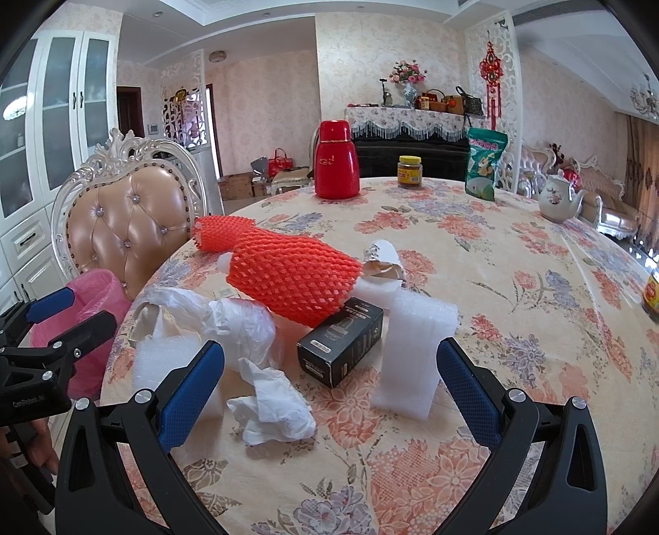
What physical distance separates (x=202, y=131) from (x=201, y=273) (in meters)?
3.32

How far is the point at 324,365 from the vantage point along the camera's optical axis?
0.643ft

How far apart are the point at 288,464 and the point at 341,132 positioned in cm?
73.6

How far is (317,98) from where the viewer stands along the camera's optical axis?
3286 millimetres

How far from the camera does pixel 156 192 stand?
1.851ft

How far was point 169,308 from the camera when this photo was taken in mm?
188

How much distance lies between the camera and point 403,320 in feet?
0.57

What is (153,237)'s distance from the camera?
580 mm

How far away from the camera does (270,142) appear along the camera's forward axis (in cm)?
366.2

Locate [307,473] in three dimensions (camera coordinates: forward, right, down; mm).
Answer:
(143, -17, 149)

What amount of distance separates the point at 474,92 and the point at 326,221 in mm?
2922

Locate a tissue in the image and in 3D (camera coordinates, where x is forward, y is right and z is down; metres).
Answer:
(273, 407), at (0.158, -0.041, 0.096)

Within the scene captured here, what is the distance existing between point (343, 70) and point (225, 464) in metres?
3.05

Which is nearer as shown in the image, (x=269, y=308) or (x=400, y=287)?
(x=269, y=308)

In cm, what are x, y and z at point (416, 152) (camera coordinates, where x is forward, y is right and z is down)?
(213.5, 81.4, -113.8)

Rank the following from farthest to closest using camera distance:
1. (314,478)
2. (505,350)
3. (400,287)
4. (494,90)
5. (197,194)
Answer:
(494,90) → (197,194) → (400,287) → (505,350) → (314,478)

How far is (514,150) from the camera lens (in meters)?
1.77

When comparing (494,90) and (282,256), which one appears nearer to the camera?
(282,256)
